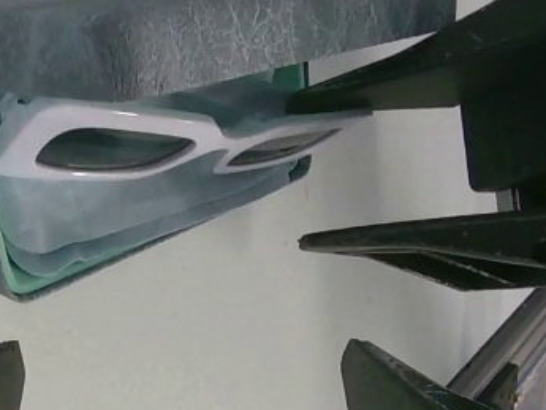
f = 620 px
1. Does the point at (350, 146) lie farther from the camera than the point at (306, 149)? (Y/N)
Y.
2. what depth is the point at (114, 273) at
22.6 cm.
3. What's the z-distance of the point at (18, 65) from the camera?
13.3 cm.
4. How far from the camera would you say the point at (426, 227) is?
21.5 cm.
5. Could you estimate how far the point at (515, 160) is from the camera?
24.0 cm.
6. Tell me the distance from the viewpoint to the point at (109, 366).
23.0 cm.
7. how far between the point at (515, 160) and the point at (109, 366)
16.9 cm.
